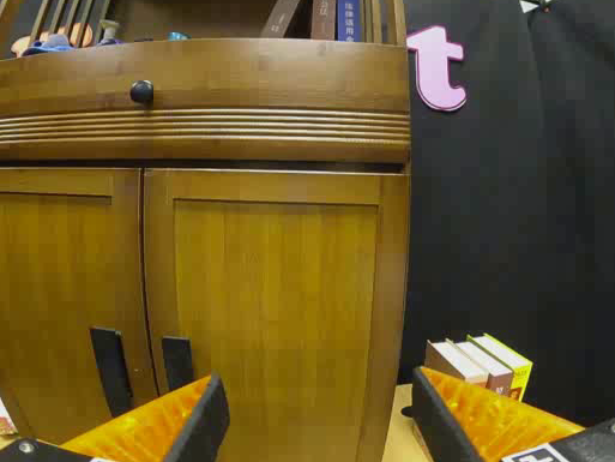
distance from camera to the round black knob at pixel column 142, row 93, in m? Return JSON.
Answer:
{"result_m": 0.349}
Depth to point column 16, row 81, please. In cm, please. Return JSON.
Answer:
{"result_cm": 34.4}
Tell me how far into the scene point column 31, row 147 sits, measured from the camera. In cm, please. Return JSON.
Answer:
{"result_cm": 35.3}
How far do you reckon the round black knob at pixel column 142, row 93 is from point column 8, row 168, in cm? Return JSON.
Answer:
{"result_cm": 20.2}
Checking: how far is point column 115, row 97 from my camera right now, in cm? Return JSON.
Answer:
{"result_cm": 36.4}
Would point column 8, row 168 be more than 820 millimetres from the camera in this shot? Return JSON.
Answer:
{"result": false}
